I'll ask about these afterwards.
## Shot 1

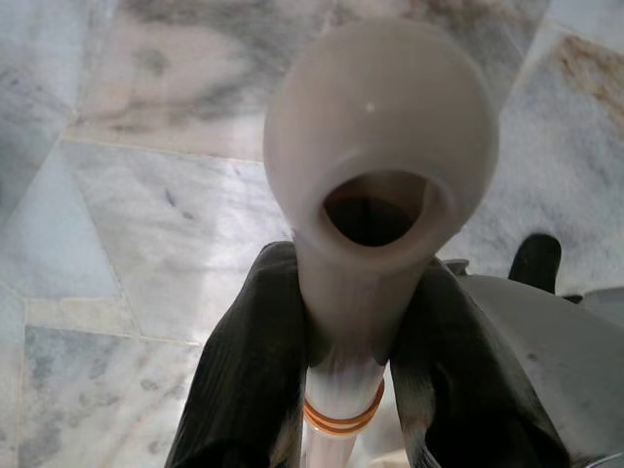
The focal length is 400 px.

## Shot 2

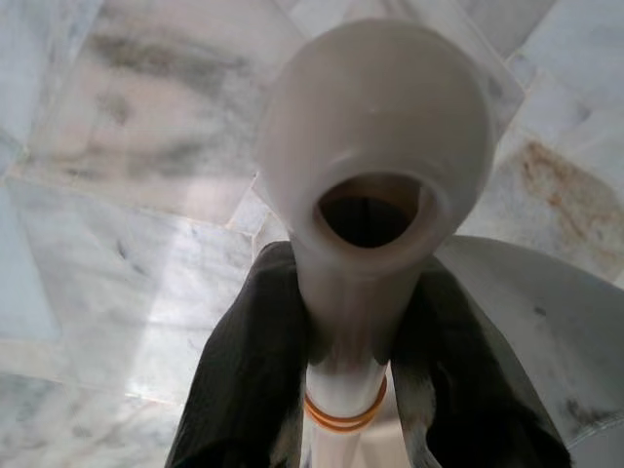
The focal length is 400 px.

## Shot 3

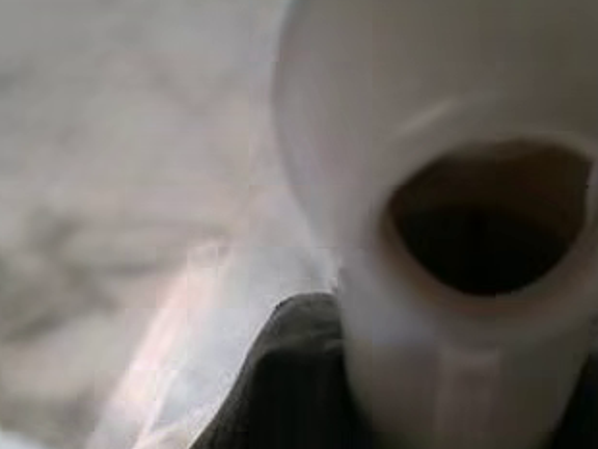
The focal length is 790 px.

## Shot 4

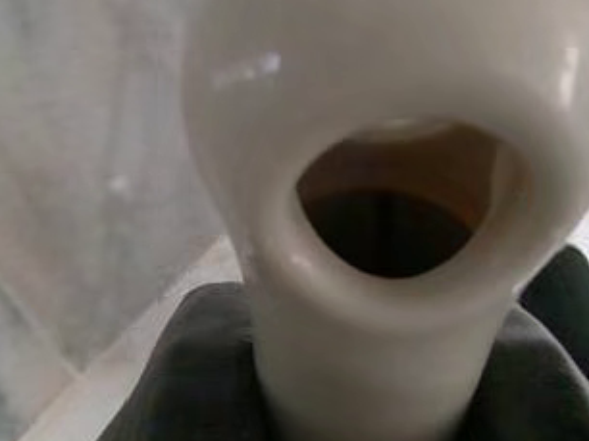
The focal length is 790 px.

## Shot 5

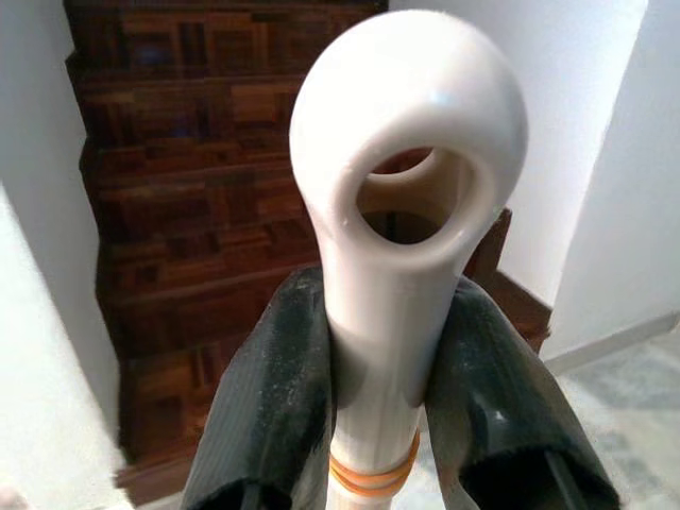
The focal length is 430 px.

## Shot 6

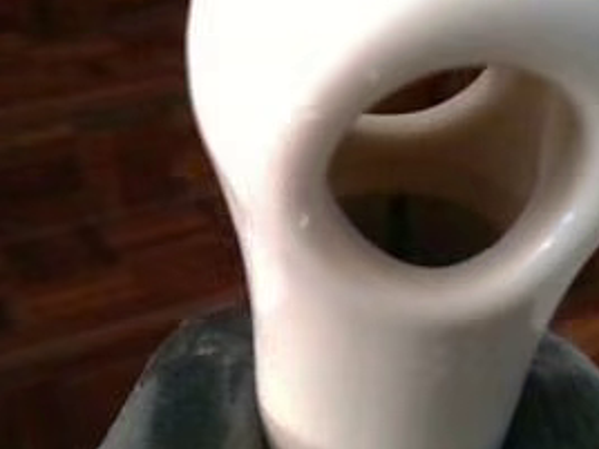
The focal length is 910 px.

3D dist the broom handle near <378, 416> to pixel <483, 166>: 2.0 centimetres
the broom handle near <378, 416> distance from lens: 6.5 centimetres
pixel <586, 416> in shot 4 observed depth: 6.6 centimetres
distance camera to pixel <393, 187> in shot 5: 6.9 centimetres
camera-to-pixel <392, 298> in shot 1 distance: 6.5 centimetres
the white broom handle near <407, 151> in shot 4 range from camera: 6.4 centimetres
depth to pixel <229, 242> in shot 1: 66.0 centimetres
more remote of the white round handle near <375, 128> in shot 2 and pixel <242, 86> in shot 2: Pixel <242, 86> in shot 2
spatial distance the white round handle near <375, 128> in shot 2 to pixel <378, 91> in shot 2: 0.6 centimetres
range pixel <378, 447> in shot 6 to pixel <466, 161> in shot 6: 2.2 centimetres
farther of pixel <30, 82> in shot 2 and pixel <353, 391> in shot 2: Pixel <30, 82> in shot 2
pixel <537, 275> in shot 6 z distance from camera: 6.1 centimetres
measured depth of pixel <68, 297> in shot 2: 62.9 centimetres
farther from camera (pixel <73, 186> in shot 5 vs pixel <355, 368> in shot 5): Pixel <73, 186> in shot 5
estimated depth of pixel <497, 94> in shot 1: 63.3 centimetres
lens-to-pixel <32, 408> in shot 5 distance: 59.0 centimetres
